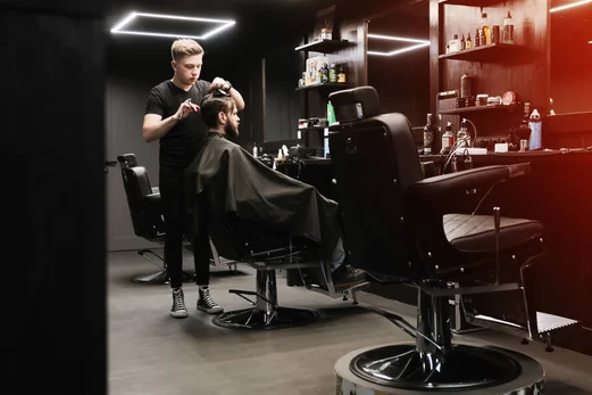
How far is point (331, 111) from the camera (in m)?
5.383
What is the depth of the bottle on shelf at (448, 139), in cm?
397.7
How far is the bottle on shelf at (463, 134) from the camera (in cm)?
394.3
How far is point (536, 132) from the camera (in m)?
3.324
